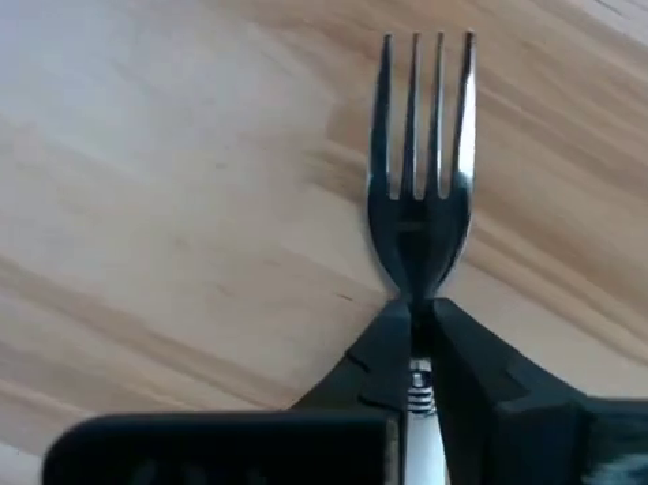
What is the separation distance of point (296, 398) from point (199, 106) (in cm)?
7.7

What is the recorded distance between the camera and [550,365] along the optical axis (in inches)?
4.14

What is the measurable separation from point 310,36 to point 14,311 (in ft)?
0.343

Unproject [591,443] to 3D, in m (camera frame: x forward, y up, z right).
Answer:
(0.034, -0.017, 0.022)

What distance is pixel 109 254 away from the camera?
11.8cm

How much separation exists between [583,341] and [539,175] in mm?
43

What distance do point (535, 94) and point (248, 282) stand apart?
8.0 cm

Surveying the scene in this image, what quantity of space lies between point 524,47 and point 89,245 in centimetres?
11.3

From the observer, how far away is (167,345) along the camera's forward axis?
121 mm

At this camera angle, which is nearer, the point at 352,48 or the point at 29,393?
the point at 352,48

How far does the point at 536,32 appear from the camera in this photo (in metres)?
0.089

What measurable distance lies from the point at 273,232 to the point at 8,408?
0.307 ft

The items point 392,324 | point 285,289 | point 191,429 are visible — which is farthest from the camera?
point 285,289

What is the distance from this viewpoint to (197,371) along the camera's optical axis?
0.122 meters

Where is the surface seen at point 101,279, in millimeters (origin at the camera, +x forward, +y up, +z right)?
(120, -10, -56)

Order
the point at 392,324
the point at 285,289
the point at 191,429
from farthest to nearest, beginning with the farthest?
the point at 285,289 > the point at 392,324 > the point at 191,429

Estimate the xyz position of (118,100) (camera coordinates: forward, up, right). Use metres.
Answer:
(0.108, 0.033, -0.047)

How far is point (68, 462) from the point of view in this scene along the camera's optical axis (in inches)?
1.52

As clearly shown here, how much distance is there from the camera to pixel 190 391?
12.3 cm

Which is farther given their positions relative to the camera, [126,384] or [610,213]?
[126,384]

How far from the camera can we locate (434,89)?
0.095 metres

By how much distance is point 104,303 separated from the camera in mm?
121

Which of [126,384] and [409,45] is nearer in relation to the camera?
[409,45]
